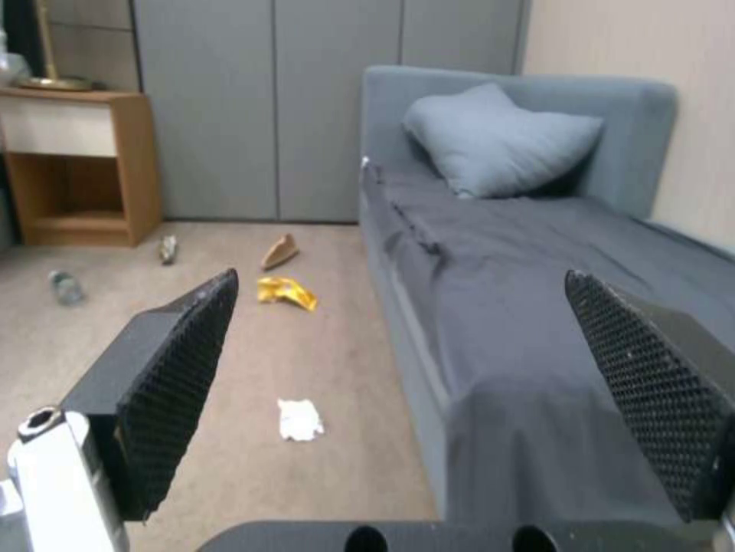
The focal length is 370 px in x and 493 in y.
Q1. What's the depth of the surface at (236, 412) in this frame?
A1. 75.5 centimeters

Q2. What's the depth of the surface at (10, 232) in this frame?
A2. 135.7 centimeters

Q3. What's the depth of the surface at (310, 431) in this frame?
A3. 71.7 centimeters

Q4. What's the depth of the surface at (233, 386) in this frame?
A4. 82.4 centimeters

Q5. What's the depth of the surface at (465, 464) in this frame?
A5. 45.2 centimeters

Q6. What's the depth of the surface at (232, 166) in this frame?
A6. 175.2 centimeters

